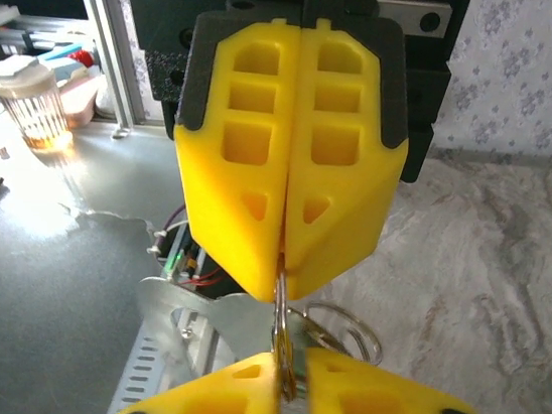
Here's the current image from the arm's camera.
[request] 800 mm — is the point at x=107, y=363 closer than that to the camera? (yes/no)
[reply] yes
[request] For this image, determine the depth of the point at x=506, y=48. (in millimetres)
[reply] 619
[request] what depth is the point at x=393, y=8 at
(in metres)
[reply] 0.121
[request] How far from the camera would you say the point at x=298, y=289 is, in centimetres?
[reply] 8.1
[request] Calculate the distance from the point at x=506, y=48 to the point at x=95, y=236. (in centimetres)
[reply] 68.4
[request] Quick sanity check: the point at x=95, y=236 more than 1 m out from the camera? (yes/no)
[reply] no
